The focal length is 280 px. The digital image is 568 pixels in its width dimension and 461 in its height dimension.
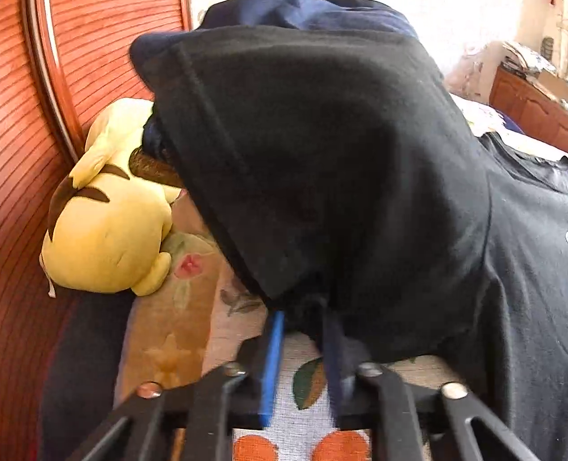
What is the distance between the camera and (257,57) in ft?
0.325

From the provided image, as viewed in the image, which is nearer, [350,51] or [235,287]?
[350,51]

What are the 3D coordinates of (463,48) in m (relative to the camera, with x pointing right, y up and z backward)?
(1.182, 1.292, -1.286)

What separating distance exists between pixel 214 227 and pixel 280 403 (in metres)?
0.075

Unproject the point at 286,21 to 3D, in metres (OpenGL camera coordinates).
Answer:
(-0.001, 0.138, -0.143)

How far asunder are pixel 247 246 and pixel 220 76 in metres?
0.072

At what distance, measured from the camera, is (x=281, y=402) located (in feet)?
0.306

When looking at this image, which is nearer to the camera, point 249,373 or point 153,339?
point 249,373

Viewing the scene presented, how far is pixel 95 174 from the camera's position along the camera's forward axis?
32.0 cm

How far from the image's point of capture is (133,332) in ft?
1.129

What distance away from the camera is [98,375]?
281mm

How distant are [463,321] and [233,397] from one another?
9.4cm

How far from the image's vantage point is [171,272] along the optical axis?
16.14 inches

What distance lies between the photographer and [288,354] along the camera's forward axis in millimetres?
108

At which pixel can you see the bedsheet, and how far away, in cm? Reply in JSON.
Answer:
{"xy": [300, 450], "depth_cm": 7.9}

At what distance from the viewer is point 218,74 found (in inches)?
4.00

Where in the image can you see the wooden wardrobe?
[4, 173]

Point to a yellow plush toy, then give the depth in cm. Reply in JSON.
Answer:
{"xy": [107, 227], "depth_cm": 30.4}

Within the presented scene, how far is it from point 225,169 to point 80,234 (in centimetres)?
29.4
